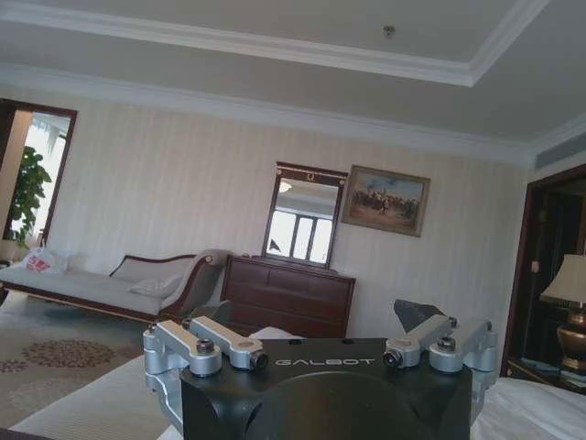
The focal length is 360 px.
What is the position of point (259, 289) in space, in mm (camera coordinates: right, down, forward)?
(-308, 576, 3206)

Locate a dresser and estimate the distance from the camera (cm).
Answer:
(288, 298), 318.2 cm

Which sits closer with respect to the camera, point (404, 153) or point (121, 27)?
point (121, 27)

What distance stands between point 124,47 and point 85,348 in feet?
8.192

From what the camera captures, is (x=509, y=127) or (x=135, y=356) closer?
(x=135, y=356)

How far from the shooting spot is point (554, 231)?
3358 millimetres

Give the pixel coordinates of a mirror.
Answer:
[306,216]

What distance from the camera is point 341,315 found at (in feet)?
10.294

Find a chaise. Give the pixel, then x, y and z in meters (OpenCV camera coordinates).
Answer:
(110, 284), at (-1.668, 0.549, 3.259)

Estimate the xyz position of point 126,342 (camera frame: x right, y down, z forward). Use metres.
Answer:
(-1.380, 0.974, 2.959)

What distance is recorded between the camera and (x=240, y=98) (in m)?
3.754

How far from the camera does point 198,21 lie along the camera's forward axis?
2735 mm

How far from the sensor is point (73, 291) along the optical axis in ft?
9.972

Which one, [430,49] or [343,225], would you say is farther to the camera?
[343,225]

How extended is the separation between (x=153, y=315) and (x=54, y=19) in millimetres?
2552

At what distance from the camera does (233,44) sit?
2.846m

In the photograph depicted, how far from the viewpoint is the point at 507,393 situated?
1432mm

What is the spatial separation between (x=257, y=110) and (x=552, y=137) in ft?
9.249

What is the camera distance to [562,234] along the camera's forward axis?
332.5cm

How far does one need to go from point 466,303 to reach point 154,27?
12.257ft
